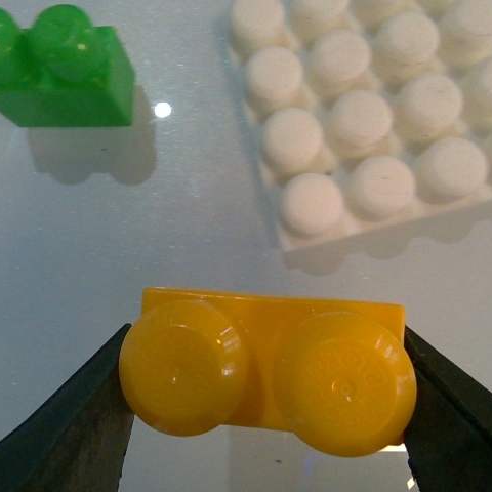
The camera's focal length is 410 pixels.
Using a depth slice that isolates whichever of the green two-stud brick at (x=51, y=67) and the yellow block at (x=271, y=374) is nearer, would the slice exclude the yellow block at (x=271, y=374)?
A) yes B) no
Answer: B
In top-left-origin pixel coordinates, would checking whether the y of the green two-stud brick at (x=51, y=67) is below the y of the yellow block at (x=271, y=374) numerically return true?
A) yes B) no
Answer: A
If a finger tracing straight across the picture must touch the yellow block at (x=271, y=374) before the green two-stud brick at (x=51, y=67), does it start from the left or right?
A) left B) right
Answer: B
Starting above the green two-stud brick at (x=51, y=67), does the gripper need to move right in the image to reach the yellow block at (x=271, y=374)?
A) yes B) no
Answer: A
Treating the picture as a map oriented with south at the top, which is further south: the green two-stud brick at (x=51, y=67) or the yellow block at (x=271, y=374)?
A) the yellow block B) the green two-stud brick
Answer: B
